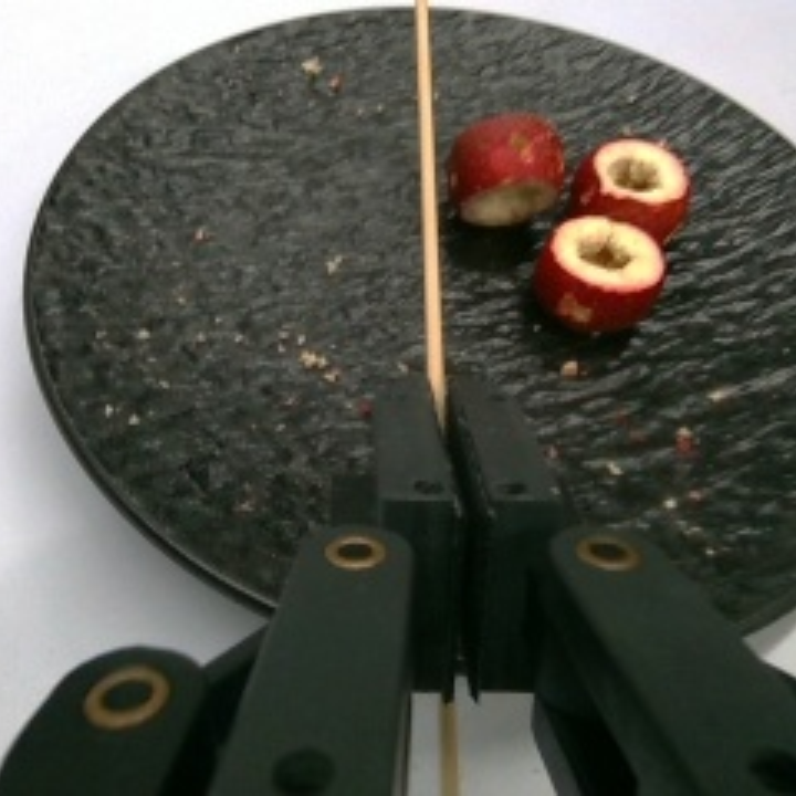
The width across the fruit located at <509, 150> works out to 28 mm.
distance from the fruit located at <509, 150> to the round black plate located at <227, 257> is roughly 74 mm
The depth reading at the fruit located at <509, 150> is 175 mm.
